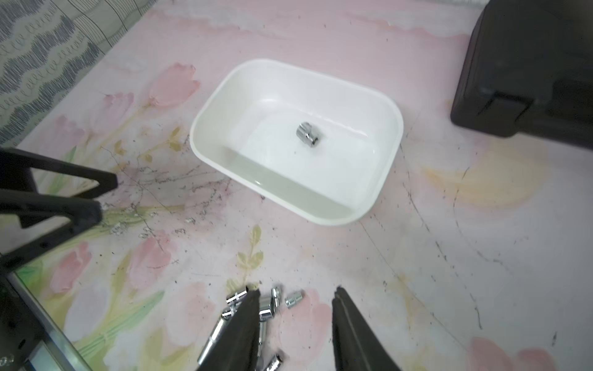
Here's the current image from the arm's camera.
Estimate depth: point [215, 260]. Approx. 27.1cm
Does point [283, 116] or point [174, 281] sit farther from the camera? Point [283, 116]
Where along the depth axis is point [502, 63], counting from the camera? Approx. 23.6cm
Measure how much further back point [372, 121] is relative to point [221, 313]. Approx. 3.6cm
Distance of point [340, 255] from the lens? Approx. 24.9cm
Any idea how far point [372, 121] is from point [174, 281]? Approx. 32.4cm
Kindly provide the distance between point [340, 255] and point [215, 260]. Approx. 16.0cm
